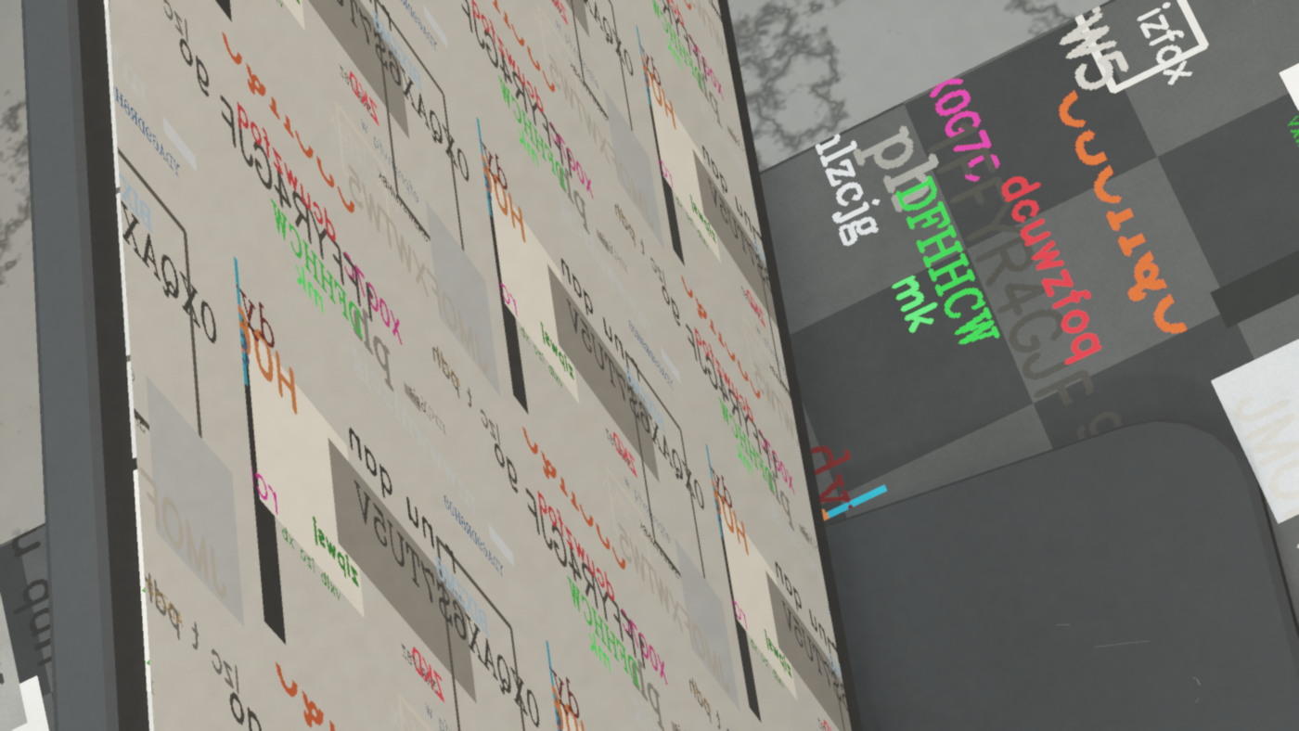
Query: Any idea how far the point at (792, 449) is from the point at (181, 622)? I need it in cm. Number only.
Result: 37.6
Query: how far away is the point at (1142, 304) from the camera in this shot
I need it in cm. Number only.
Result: 96.6
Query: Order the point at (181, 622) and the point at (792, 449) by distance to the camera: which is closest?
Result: point at (181, 622)
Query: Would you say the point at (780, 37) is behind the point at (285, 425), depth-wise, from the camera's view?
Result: Yep.
